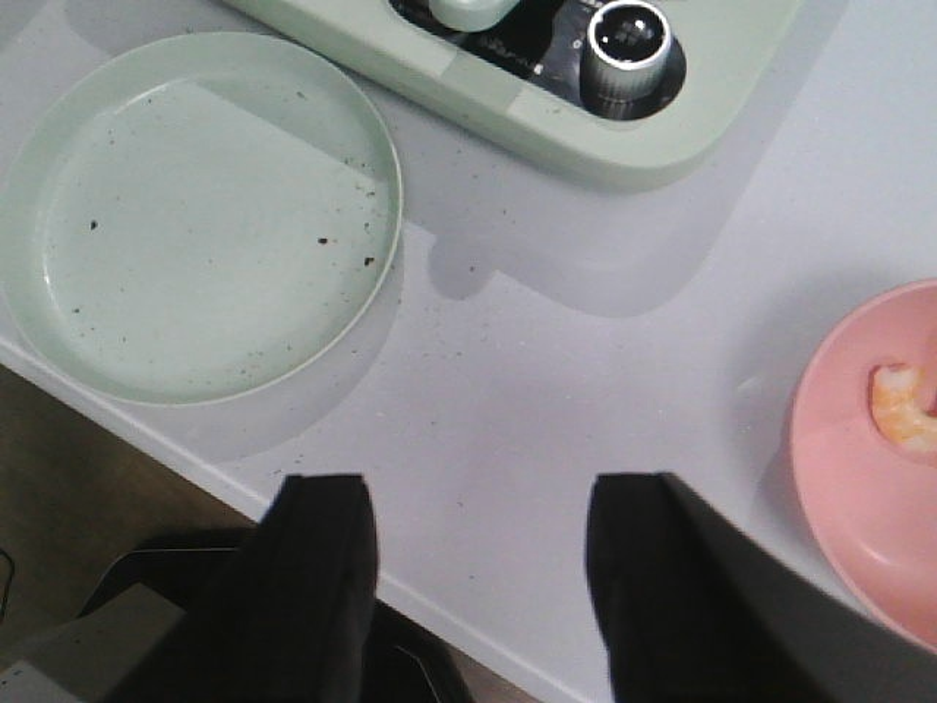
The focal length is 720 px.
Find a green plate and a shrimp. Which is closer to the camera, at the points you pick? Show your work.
Green plate: at (199, 205), depth ≈ 34.5 cm
Shrimp: at (902, 423), depth ≈ 28.7 cm
Comparison: 28.7 < 34.5
Closer to the camera: shrimp
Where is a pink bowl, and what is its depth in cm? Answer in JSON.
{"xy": [867, 491], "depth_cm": 29.0}
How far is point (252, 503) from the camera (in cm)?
31.2
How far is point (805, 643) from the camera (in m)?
0.070
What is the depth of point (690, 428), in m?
0.313
